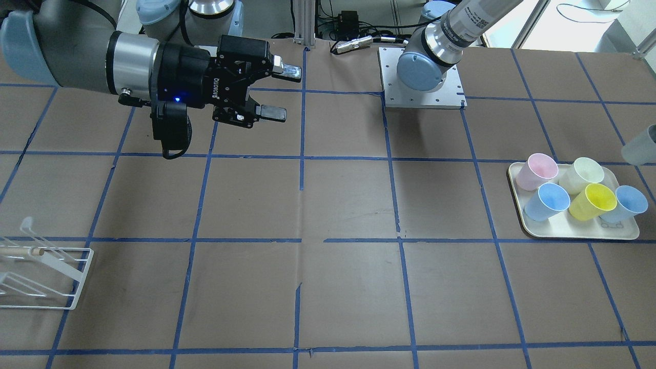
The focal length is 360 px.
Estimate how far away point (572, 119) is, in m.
1.09
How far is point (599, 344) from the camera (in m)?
0.77
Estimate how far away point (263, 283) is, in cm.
79.6
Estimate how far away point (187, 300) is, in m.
0.77
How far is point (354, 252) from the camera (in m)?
0.84
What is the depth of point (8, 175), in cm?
90.2
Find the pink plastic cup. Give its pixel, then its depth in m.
(537, 168), 0.937 m
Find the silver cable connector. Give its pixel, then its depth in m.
(367, 41), 1.200 m
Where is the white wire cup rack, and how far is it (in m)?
(34, 274), 0.780 m
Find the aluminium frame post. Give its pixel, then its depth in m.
(304, 10), 1.092 m
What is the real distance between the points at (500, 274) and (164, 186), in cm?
84.6
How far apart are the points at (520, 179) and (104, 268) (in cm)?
103.1
